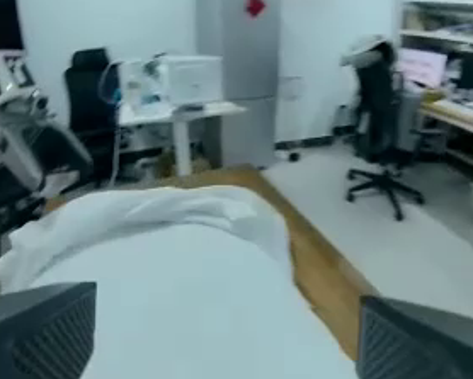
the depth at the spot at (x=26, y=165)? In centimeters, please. 21.8 centimeters
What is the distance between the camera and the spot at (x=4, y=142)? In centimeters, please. 20.8 centimeters
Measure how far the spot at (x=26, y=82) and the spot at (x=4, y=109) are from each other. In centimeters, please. 4.7 centimeters
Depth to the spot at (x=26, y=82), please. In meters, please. 0.241 meters
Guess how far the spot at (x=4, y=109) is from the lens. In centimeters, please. 21.9 centimeters
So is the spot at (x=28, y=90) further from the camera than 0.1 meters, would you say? yes
